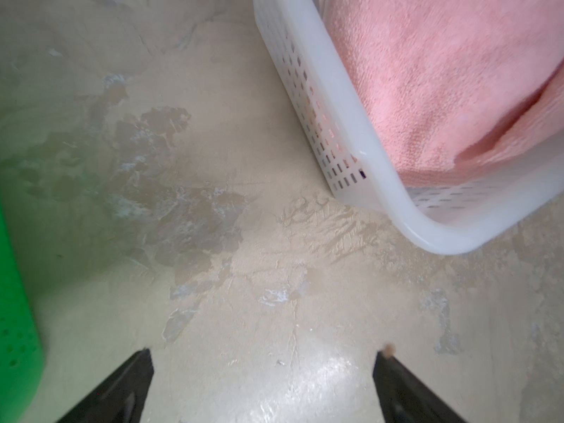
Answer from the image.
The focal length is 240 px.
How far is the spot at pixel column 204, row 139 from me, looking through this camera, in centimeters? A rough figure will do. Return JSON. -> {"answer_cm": 20}
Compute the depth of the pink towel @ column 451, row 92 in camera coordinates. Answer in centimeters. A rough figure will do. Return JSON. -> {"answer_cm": 16}
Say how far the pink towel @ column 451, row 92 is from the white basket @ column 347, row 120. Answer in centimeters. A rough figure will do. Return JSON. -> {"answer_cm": 9}
